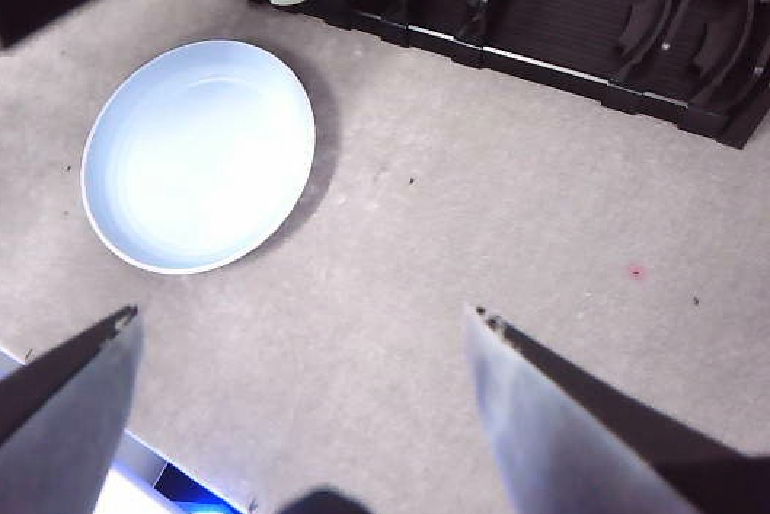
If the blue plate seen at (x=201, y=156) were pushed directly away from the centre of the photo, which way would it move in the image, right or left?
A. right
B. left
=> B. left
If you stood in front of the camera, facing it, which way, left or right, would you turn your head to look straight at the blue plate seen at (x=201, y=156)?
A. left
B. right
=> B. right
